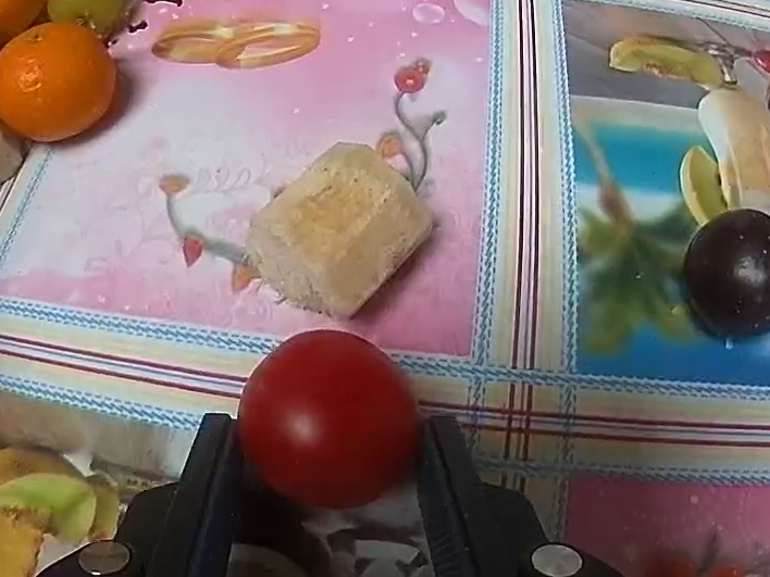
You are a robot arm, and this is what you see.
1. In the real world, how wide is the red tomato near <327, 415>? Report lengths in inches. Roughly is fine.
The red tomato near <327, 415>: about 1 inch.
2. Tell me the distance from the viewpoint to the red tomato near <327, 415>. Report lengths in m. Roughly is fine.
Close to 0.10 meters.
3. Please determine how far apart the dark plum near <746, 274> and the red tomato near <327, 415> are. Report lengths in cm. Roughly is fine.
Close to 9 centimeters.
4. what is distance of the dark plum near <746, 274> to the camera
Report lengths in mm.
Looks like 115 millimeters.
